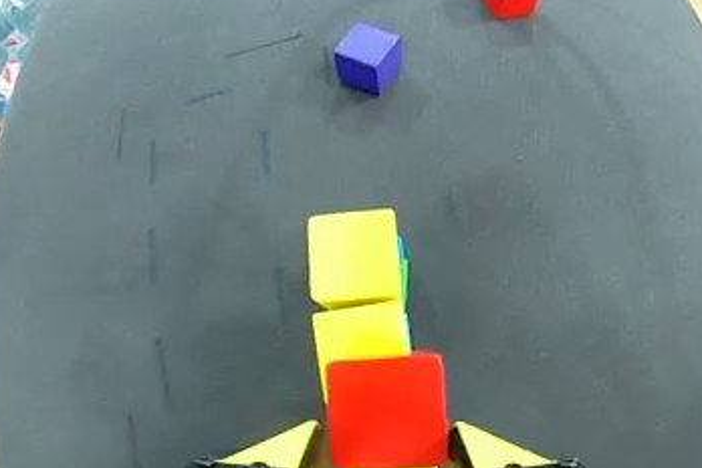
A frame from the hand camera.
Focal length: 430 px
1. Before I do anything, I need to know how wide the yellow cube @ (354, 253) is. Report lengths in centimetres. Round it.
3
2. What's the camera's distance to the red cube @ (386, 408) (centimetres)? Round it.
10
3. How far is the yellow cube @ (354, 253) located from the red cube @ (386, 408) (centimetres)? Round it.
6
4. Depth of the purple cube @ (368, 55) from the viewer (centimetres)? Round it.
23
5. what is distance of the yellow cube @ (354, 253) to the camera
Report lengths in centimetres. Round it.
14
